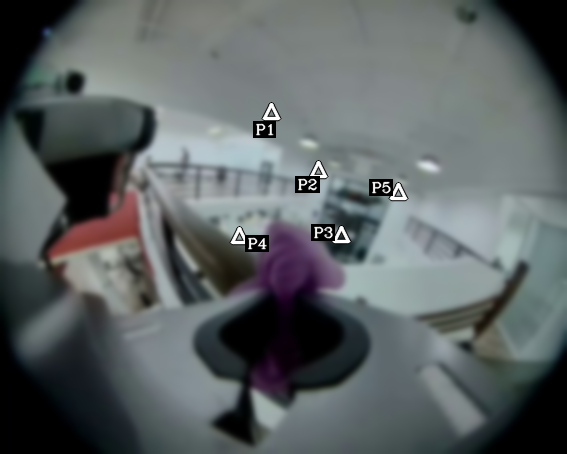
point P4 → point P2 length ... 5.6 metres
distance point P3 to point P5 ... 3.8 metres
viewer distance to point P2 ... 7.2 metres
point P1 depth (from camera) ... 3.2 metres
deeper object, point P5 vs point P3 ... Point P3
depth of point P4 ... 4.7 metres
